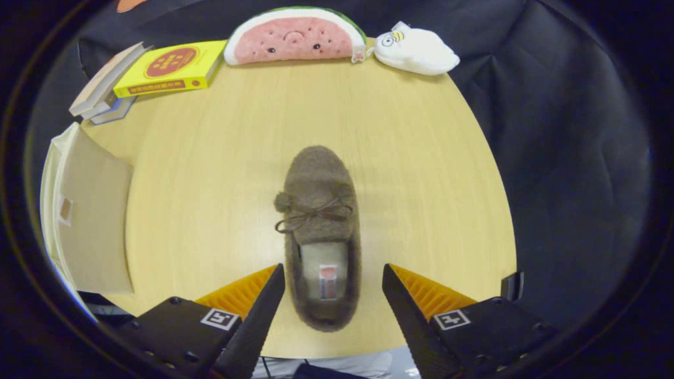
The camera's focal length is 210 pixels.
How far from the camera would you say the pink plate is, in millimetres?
Not visible.
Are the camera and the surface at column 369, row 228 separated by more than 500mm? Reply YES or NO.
NO.
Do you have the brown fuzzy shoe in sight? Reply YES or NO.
YES.
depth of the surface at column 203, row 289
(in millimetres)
207
